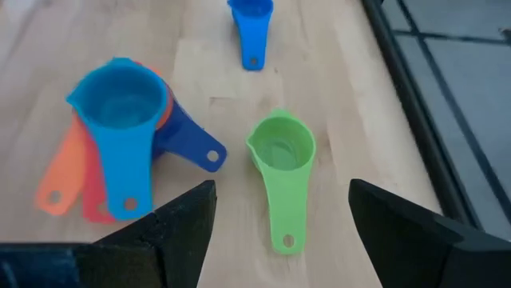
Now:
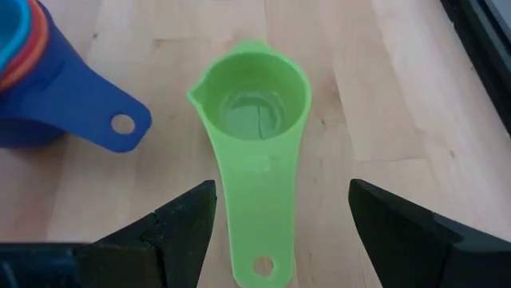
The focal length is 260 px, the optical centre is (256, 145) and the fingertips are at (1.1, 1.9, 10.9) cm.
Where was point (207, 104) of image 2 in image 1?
[255, 146]
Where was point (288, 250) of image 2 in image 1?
[302, 232]
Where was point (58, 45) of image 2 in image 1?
[178, 108]
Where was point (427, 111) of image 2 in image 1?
[382, 158]
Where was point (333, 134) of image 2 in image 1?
[325, 168]
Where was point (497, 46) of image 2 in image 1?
[422, 119]
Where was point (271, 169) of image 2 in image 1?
[295, 187]
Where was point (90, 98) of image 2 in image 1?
[196, 140]
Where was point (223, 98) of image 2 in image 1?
[261, 142]
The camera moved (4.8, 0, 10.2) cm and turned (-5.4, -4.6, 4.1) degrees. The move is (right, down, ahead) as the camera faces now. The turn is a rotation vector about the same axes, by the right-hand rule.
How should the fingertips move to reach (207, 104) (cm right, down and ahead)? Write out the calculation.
In image 1: (255, 146)
Lens distortion: small
Corrected for the turn = (255, 146) rotated by (5.4, 4.6, -4.1) degrees = (275, 121)
Parallax in x = 275 - 207 = 68 px
Pixels from centre = 275 - 256 = 19 px
Depth = (focal length · move right - pixels from centre · move ahead) / parallax = (260 · 4.8 - 19 · 10.2) / 68 = (1248 - 193.8) / 68 = 1054.2 / 68 = 15.5 cm
Right of the camera = (x - centre x) · depth / focal length = (207 - 256) · 15.5 / 260 = -2.9 cm
Down from the camera = (y - centre y) · depth / focal length = (104 - 145) · 15.5 / 260 = -2.4 cm
From the fingertips = (right, down, depth) - fingertips = (-2.9, -2.4, 15.5) - (1.1, 1.9, 10.9) = (-4.0, -4.3, 4.6) cm
Is that point where the fingertips would close? no
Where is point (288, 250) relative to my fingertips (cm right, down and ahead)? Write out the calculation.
In image 1: (302, 232)
Lens distortion: small
Corrected for the turn = (302, 232) rotated by (5.4, 4.6, -4.1) degrees = (328, 203)
Parallax in y = 203 - 250 = -47 px
Pixels from centre = 203 - 145 = 58 px
Depth = (focal length · move down - pixels from centre · move ahead) / parallax = (260 · 0 - 58 · 10.2) / (-47) = (0 - 591.6) / (-47) = -591.6 / (-47) = 12.6 cm
Right of the camera = (x - centre x) · depth / focal length = (288 - 256) · 12.6 / 260 = 1.6 cm
Down from the camera = (y - centre y) · depth / focal length = (250 - 145) · 12.6 / 260 = 5.1 cm
From the fingertips = (right, down, depth) - fingertips = (1.6, 5.1, 12.6) - (1.1, 1.9, 10.9) = (0.5, 3.2, 1.7) cm
Is that point where the fingertips would close? no
